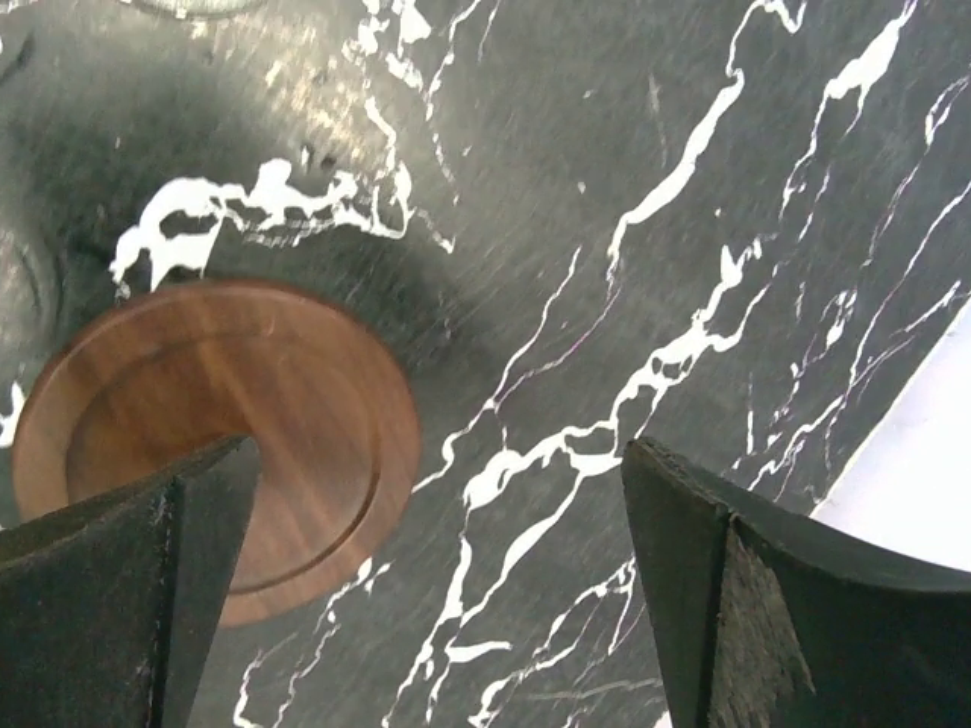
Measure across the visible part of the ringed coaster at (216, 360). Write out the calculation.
Actual size ≈ 9.0 cm
Edges: (64, 351), (395, 527)
Size in pixels = √((395 − 64)² + (527 − 351)²) = 375 px
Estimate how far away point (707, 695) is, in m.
0.10
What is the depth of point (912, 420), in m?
0.28
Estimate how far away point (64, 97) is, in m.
0.12
